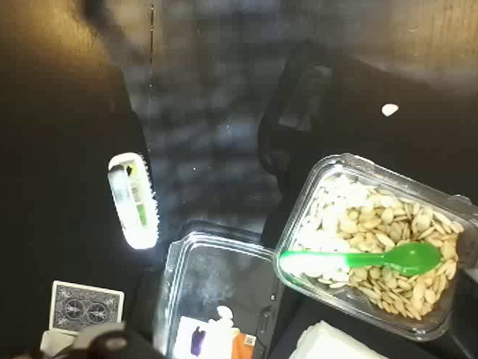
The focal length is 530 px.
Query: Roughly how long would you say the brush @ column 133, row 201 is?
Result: About 10.3 cm.
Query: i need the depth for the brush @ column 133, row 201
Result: I'd estimate 53.9 cm.
